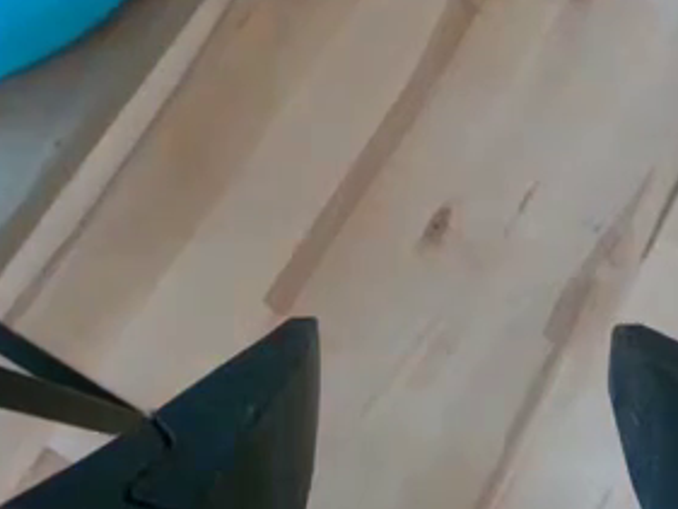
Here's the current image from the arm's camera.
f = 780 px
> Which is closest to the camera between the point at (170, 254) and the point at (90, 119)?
point at (90, 119)
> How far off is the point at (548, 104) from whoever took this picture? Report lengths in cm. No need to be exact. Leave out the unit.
35
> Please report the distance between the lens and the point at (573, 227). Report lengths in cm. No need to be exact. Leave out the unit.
33
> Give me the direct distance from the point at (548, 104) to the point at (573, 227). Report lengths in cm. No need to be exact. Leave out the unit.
6
